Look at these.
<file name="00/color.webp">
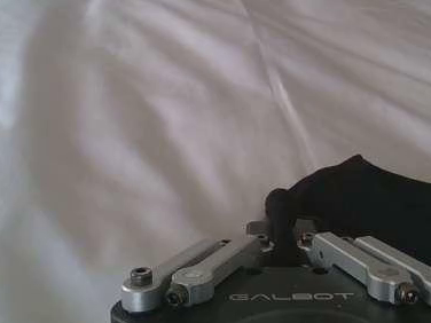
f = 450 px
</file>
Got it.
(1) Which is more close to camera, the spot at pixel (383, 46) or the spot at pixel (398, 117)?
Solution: That would be the spot at pixel (398, 117).
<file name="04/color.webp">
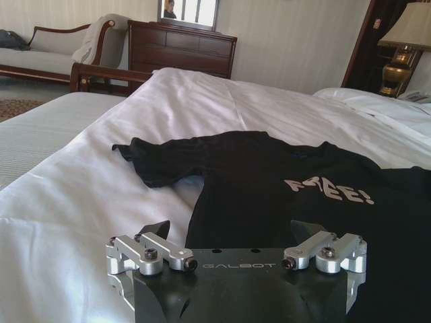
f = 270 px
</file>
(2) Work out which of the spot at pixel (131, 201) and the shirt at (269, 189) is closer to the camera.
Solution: The spot at pixel (131, 201) is closer.
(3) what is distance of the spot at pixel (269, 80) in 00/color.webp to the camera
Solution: Its depth is about 39.4 centimeters.
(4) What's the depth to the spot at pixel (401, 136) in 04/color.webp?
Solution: The camera is 97.2 centimeters from the spot at pixel (401, 136) in 04/color.webp.
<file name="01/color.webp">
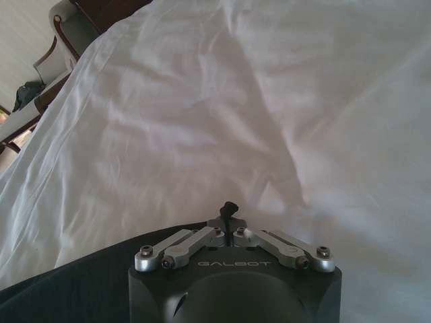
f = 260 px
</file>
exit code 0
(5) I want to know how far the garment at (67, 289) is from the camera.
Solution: About 24.0 centimeters from the camera.
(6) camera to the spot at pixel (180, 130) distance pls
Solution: Roughly 35.3 centimeters.
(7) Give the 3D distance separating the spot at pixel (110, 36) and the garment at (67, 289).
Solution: I'd say 110.6 centimeters.
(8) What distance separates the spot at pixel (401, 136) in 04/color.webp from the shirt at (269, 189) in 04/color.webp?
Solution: I get 81.1 centimeters.
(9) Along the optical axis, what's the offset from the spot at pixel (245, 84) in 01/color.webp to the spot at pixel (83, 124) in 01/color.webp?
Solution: About 20.9 centimeters.
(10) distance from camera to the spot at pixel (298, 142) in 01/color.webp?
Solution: Approximately 23.1 centimeters.
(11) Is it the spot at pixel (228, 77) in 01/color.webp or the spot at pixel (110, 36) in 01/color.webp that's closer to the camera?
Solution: It's the spot at pixel (228, 77) in 01/color.webp.
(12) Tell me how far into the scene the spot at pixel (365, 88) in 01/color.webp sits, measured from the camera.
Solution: Looks like 21.9 centimeters.
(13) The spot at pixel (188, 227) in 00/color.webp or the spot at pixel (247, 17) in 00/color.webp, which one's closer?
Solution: The nearer one is the spot at pixel (188, 227) in 00/color.webp.
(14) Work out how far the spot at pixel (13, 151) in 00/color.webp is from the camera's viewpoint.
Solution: I'd estimate 27.1 centimeters.
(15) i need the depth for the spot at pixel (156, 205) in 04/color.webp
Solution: The depth is 34.9 centimeters.
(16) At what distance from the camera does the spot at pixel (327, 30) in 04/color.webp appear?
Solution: About 332.0 centimeters from the camera.
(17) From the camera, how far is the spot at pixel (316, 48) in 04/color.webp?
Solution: 340.7 centimeters, roughly.
